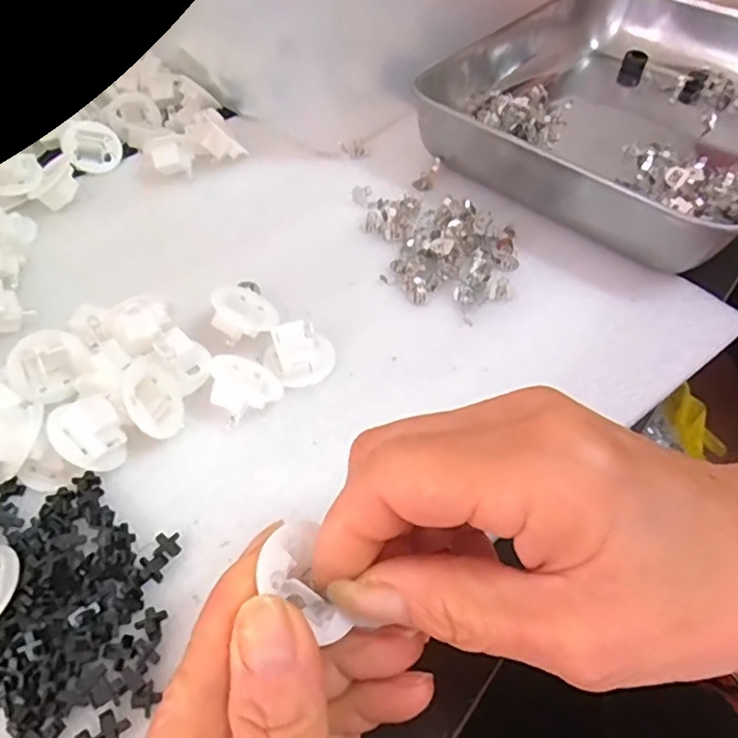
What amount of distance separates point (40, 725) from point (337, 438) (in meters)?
0.140

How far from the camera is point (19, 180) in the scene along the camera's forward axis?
0.338 meters

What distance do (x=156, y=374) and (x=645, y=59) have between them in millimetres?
427

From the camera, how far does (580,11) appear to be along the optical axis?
0.453 metres

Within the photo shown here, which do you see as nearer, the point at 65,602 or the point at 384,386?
the point at 65,602

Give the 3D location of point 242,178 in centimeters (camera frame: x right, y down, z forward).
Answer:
(-7.6, -11.5, 36.1)

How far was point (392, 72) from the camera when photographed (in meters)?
0.412

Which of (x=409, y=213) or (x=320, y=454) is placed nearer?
(x=320, y=454)

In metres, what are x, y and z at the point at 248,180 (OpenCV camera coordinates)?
(-0.072, -0.113, 0.360)

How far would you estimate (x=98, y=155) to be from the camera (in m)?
0.372

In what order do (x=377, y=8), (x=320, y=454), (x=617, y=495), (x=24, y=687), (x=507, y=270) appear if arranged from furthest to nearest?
1. (x=377, y=8)
2. (x=507, y=270)
3. (x=320, y=454)
4. (x=24, y=687)
5. (x=617, y=495)

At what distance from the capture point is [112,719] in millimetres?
192

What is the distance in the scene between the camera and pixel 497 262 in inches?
12.44

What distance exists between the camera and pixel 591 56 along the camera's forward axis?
1.557 feet

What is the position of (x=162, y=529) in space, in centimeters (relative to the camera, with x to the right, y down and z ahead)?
(-7.9, 6.1, 22.9)

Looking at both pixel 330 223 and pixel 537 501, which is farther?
pixel 330 223

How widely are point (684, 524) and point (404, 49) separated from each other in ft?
1.302

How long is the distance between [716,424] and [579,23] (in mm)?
735

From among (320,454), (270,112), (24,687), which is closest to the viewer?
(24,687)

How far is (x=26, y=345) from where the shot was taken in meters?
0.253

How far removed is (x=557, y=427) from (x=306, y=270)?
0.208 metres

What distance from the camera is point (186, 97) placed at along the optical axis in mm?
404

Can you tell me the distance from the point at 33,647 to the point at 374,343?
17.8 cm
